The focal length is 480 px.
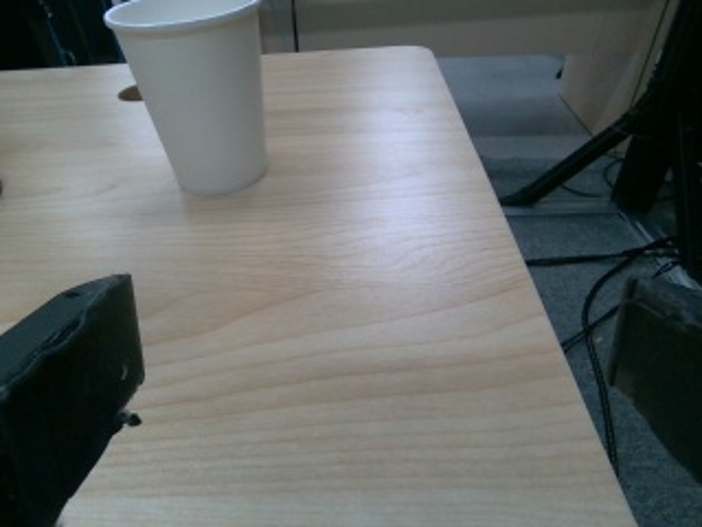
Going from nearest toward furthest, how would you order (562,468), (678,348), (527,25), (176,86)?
(678,348)
(562,468)
(176,86)
(527,25)

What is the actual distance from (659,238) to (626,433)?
24.97 inches

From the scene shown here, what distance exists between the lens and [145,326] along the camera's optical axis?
0.188 m

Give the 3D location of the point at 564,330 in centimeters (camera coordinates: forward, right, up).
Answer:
(105.7, 46.6, -14.6)

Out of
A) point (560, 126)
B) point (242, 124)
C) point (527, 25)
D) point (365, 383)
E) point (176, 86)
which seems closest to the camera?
point (365, 383)

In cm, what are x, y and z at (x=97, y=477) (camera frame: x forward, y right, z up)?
(13.9, -7.6, -6.4)

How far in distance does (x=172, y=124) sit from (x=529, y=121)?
6.197 feet

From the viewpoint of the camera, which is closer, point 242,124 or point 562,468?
point 562,468

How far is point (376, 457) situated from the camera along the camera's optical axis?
0.143 meters

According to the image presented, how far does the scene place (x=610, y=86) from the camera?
1.648 metres

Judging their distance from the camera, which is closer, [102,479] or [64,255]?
[102,479]

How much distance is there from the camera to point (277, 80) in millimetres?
407

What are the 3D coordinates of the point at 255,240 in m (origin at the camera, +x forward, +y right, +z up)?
(0.229, -0.046, 0.011)

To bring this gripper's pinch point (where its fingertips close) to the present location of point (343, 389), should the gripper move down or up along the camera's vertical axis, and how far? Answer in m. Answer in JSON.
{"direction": "down", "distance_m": 0.036}

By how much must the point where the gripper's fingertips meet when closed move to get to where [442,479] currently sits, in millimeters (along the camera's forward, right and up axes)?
(24, 21, -55)

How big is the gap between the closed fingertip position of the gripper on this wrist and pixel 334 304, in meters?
0.082

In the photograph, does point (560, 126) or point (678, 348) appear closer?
point (678, 348)

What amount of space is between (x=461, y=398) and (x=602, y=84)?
6.177ft

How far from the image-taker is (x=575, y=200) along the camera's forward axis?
4.704 feet

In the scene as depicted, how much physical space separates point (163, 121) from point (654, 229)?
4.627 ft

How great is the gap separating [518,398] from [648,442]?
86.2 centimetres

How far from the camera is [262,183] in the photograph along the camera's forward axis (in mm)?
272

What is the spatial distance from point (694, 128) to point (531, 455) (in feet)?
4.356

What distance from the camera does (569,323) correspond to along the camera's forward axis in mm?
1071

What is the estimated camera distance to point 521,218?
137.6cm

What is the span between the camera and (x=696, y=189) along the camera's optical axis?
45.02 inches

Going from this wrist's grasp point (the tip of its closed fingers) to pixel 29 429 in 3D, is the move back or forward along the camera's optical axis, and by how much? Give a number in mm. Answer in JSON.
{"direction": "back", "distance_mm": 55}
